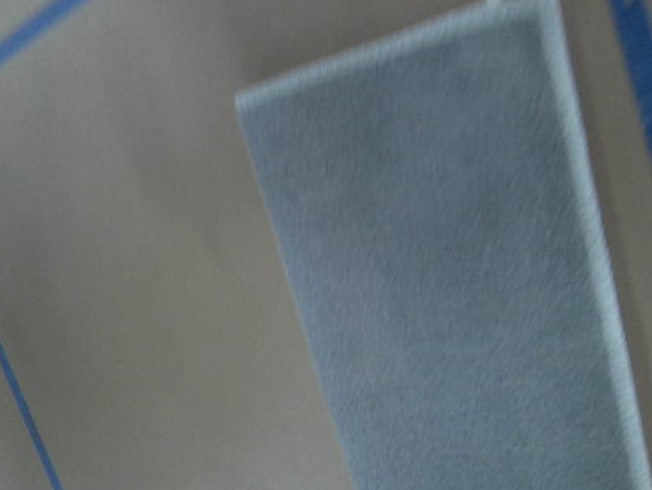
Give me the range from the camera to point (x=170, y=470).
A. 59.8 inches
B. 14.0 inches
C. 29.0 inches
Answer:
B
How far is point (x=161, y=292) to point (x=170, y=470)?
A. 0.7 inches
B. 2.4 inches
C. 1.3 inches
D. 4.4 inches
Answer:
D
Please give distance of point (x=455, y=269) from point (x=339, y=338).
A. 2.5 inches
B. 3.6 inches
Answer:
A
